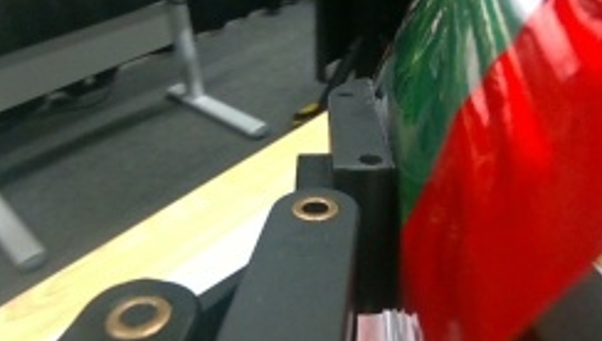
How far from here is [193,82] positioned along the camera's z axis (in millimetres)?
2012

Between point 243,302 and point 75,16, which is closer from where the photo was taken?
point 243,302

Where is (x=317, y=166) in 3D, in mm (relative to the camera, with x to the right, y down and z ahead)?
(3, -1, 98)

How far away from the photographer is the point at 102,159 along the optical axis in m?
1.779

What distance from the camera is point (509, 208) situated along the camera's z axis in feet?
0.199

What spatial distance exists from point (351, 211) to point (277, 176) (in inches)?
18.61

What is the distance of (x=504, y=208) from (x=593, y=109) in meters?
0.015

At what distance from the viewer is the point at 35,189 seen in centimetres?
166.7

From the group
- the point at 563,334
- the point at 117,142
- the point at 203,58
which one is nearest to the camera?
the point at 563,334

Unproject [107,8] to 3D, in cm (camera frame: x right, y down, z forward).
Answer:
(-68.7, -57.9, 194.6)

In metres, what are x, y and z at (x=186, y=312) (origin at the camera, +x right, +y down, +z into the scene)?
(-0.013, 0.016, 0.062)

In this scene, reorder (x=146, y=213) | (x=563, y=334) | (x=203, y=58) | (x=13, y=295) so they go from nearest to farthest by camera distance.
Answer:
(x=563, y=334), (x=13, y=295), (x=146, y=213), (x=203, y=58)

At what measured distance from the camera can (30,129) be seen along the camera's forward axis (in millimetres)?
1961

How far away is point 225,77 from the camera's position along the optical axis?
2223 millimetres

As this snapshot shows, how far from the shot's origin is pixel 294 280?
64 mm

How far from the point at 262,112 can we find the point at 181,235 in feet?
4.950

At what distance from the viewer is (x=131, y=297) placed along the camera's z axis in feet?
0.212

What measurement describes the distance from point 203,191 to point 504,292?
0.493 m

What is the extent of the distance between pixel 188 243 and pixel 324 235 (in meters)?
0.418

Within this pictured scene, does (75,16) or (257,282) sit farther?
(75,16)

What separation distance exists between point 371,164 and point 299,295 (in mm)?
35

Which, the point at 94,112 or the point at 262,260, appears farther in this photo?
the point at 94,112

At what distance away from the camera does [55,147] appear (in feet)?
6.104
